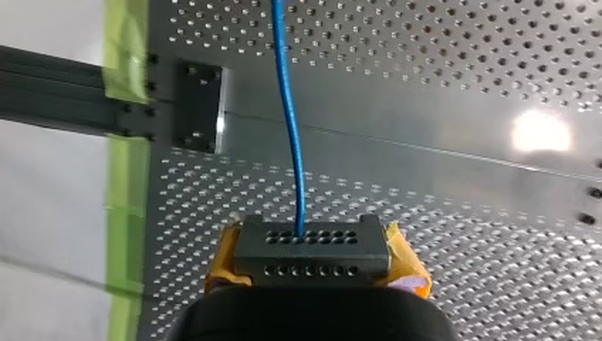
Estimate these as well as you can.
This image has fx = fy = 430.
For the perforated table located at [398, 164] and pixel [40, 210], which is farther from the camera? pixel [40, 210]
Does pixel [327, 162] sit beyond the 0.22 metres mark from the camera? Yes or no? yes
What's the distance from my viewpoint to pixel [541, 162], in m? 0.454 metres
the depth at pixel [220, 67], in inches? 18.7 inches
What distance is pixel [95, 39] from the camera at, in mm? 485 millimetres
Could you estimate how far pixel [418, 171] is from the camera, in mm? 475 millimetres
